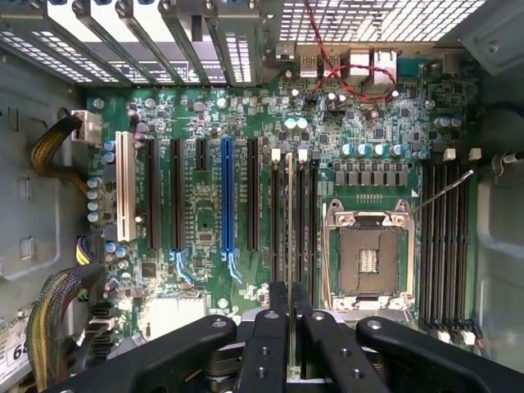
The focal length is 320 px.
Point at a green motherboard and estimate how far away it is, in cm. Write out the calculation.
Position in the image: (197, 213)
Edges: (99, 211), (422, 189)
Size in pixels = √((422 − 99)² + (211 − 189)²) = 324 px
Real size ≈ 26.6 cm
Depth = focal length × real size ÷ size in pixels = 320 × 26.6 ÷ 324 = 26.3 cm
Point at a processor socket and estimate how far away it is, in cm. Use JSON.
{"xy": [366, 259], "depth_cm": 26.6}
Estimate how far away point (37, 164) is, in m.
0.196
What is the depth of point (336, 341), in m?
0.091
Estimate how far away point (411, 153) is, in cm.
26.3
